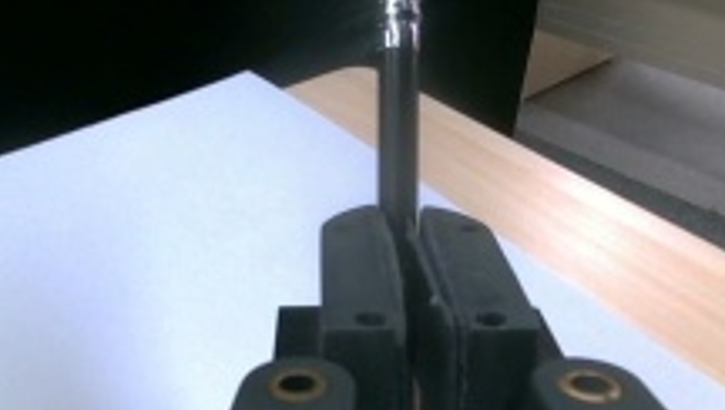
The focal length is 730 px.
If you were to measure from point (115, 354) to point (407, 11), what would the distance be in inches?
9.77

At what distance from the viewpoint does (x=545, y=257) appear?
385mm

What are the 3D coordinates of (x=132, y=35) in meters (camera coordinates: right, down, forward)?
(-0.241, -0.177, 0.757)

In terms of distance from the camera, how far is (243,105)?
498 millimetres

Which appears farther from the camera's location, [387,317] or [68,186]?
[68,186]

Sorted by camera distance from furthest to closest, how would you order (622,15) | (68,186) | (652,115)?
(652,115)
(622,15)
(68,186)

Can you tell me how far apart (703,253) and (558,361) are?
34.5 centimetres

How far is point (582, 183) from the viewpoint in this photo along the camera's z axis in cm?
44.1

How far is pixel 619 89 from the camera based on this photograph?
194.7 cm

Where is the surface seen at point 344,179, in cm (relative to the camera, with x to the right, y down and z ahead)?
(-1.1, -1.4, 41.5)

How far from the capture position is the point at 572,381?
0.071 m

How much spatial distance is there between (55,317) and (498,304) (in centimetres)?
29.8

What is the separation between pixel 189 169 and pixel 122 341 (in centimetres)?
14.2

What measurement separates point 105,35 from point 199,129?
0.332m

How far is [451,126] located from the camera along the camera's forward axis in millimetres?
503

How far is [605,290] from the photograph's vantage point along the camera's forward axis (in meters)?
0.362

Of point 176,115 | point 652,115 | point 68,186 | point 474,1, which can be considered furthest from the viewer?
point 652,115

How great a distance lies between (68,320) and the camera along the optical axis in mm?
329

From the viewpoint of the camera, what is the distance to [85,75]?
74.3 cm

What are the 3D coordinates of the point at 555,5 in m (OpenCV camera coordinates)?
(0.412, -0.427, 1.586)

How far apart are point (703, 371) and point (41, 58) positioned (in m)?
0.643

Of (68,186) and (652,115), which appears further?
(652,115)

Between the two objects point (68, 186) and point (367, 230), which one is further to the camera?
point (68, 186)
